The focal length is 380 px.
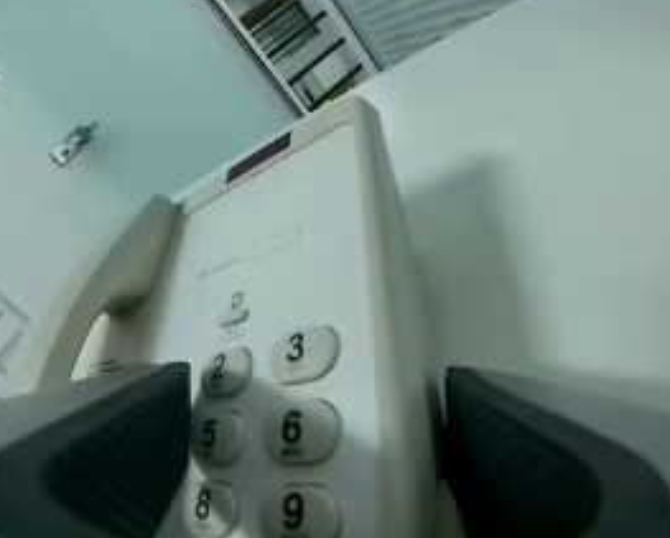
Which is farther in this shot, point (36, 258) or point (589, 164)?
point (36, 258)

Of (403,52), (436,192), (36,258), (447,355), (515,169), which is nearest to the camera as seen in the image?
(447,355)

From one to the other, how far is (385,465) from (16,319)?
1.869m

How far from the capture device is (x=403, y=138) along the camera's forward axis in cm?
24.5

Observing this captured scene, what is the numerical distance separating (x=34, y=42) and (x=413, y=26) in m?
1.366

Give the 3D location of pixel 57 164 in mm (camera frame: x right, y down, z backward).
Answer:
(-1005, -336, -1162)

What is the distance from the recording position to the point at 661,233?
11.2 centimetres

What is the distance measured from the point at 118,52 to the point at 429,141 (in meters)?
1.425

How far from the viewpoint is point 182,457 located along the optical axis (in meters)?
0.096

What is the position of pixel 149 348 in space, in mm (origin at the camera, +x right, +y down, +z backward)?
(-63, 29, -126)

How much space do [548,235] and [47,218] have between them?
1.672m

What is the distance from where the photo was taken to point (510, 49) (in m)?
0.226

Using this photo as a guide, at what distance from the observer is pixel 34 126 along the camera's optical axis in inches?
44.34

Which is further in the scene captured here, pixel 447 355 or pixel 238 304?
pixel 447 355

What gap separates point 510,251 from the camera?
15.0 centimetres

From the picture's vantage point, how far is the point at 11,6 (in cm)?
90.3

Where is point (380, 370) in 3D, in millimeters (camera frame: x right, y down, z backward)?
(10, 22, -85)

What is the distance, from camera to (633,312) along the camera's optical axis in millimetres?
108

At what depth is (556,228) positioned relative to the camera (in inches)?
5.57

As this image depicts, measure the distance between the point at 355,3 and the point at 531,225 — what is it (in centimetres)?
64.2

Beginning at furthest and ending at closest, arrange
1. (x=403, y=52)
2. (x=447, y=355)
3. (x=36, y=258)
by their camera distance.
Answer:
(x=36, y=258), (x=403, y=52), (x=447, y=355)

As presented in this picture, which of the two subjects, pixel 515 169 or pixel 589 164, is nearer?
pixel 589 164

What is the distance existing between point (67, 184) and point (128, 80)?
47.1 centimetres
